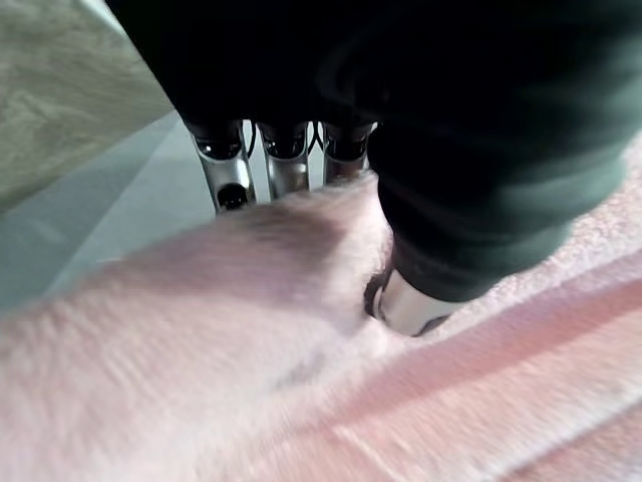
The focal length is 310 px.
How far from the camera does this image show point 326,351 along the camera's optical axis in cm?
12.6

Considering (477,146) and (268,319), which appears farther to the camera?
(268,319)

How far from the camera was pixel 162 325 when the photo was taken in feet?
0.383

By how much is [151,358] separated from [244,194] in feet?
0.240

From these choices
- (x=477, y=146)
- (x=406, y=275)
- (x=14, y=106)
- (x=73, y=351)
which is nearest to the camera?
(x=477, y=146)

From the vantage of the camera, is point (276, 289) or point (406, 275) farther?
point (276, 289)

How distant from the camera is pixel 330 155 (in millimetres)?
125

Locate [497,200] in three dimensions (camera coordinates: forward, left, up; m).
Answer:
(0.054, -0.029, 0.010)

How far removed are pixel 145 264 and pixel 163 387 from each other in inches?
1.87

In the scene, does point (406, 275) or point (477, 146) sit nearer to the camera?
point (477, 146)

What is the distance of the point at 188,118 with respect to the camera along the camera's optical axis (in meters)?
0.096

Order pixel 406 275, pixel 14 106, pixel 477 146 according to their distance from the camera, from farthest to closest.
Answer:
1. pixel 14 106
2. pixel 406 275
3. pixel 477 146

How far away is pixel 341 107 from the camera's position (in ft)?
0.234

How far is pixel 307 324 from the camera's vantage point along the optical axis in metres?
0.124

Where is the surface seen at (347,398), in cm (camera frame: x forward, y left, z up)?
(13.0, -0.8, -5.7)

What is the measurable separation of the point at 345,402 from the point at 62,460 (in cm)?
9.9

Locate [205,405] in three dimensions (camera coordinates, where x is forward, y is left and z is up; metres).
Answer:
(0.114, 0.044, -0.052)

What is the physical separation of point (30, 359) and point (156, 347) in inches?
1.54

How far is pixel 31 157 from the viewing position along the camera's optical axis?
0.182 m

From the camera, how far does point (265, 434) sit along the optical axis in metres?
0.126

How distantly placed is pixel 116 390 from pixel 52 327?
0.104 feet

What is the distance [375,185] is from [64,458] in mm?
145

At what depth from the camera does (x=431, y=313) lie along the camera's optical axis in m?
0.090
